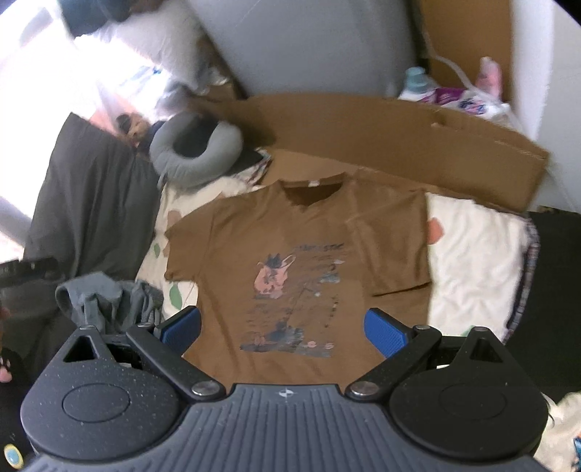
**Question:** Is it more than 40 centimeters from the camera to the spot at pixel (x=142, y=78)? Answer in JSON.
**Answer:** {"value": true}

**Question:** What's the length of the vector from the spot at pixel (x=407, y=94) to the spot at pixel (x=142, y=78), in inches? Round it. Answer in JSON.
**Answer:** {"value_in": 29}

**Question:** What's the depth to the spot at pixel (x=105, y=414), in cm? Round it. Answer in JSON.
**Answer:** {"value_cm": 4}

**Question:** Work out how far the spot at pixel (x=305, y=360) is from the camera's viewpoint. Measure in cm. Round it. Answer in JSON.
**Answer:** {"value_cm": 51}

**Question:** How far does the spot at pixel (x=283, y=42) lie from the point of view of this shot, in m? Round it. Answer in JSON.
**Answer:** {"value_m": 0.50}

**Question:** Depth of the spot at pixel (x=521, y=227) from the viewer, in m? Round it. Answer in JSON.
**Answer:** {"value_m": 0.42}

